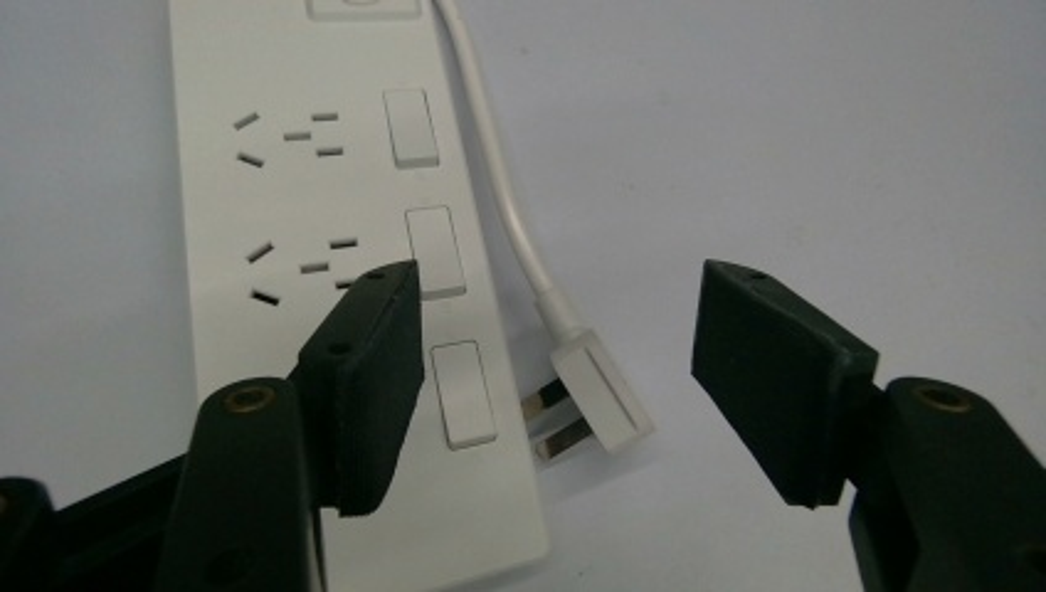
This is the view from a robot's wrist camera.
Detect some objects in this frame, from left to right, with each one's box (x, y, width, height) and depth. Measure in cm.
1. white power strip: [170, 0, 378, 592], 16.7 cm
2. white power plug: [434, 0, 220, 459], 15.5 cm

